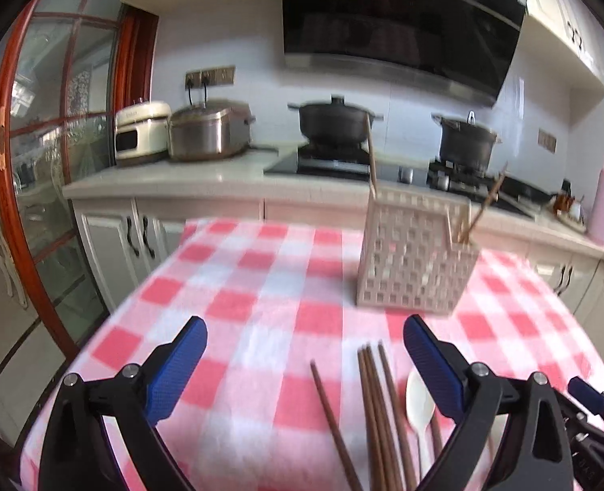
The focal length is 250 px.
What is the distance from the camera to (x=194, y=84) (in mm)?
906

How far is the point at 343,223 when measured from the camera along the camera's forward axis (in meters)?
0.526

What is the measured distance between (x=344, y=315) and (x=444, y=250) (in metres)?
0.145

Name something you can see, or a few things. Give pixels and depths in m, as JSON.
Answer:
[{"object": "rice cooker", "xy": [140, 133], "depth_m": 0.684}, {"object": "white lattice utensil basket", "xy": [417, 263], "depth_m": 0.269}, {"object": "white spoon", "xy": [420, 404], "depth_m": 0.174}, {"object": "pink checked tablecloth", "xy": [246, 307], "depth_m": 0.302}, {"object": "kitchen counter", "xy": [186, 179], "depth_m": 0.526}, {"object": "steel pot", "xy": [210, 133], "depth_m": 0.674}]

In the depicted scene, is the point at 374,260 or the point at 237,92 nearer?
the point at 374,260

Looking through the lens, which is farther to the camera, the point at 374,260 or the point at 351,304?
the point at 351,304

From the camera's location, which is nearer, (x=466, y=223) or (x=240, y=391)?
(x=240, y=391)

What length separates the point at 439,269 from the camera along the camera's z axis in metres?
0.265

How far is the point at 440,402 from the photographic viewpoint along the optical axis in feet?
0.215

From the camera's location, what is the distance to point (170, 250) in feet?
2.073

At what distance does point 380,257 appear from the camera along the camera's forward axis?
0.894 feet

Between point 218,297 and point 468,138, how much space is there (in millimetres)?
794

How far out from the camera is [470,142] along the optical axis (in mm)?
593

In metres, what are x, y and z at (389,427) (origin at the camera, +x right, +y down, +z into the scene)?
(0.076, 0.158, 0.163)

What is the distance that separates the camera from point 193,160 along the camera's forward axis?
0.722 m

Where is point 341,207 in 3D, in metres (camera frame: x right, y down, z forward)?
(0.081, -0.078, 0.507)

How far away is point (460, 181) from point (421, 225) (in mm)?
571

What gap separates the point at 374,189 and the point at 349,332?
0.179 meters
